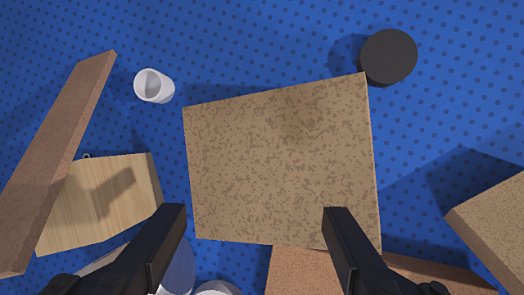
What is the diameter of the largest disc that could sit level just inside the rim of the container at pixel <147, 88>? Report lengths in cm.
2.8 centimeters

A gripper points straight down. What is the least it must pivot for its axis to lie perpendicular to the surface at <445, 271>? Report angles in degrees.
90 deg

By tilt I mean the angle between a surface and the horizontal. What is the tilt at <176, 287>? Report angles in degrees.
90 deg

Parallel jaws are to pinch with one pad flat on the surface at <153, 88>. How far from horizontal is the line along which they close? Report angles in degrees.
89 deg

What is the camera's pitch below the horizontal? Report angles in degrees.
81 deg

